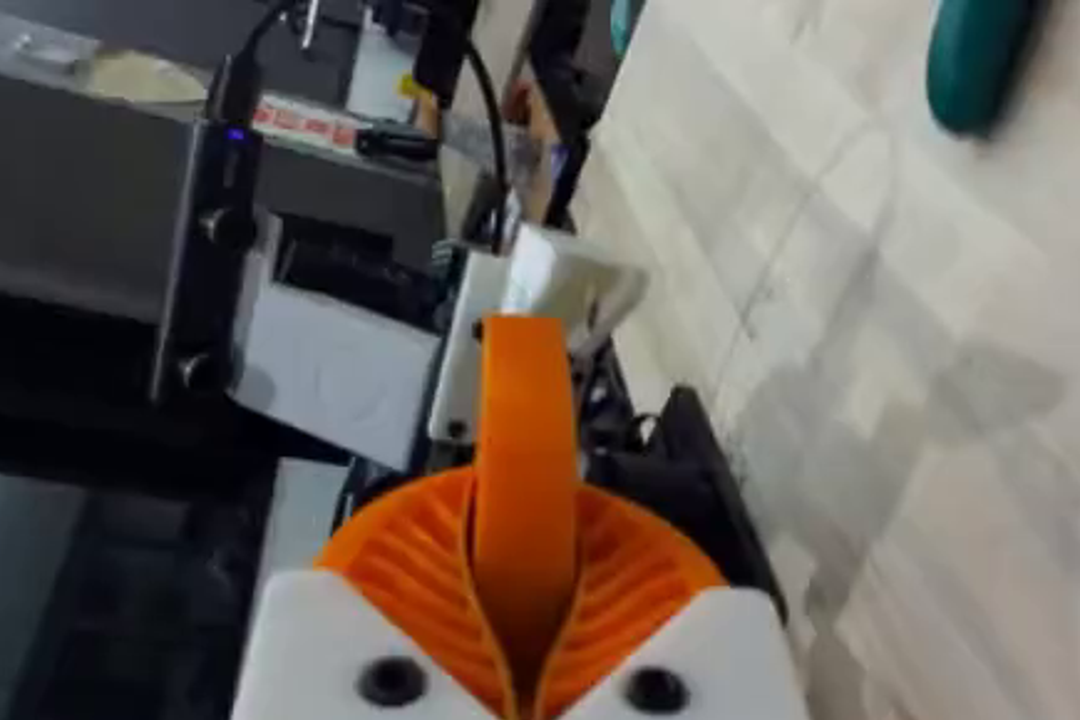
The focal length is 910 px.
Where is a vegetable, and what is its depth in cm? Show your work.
Location: (979, 58)
Opposite edges: (926, 53), (1016, 71)
Size in the image = sqrt((1016 - 926)^2 + (71 - 53)^2) = 92 px
Actual size: about 3.4 cm
Depth = focal length * actual size / size in the image = 910 * 3.4 / 92 = 33.6 cm
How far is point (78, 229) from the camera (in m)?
3.15
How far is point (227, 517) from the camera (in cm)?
327.8
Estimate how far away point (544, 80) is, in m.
1.64
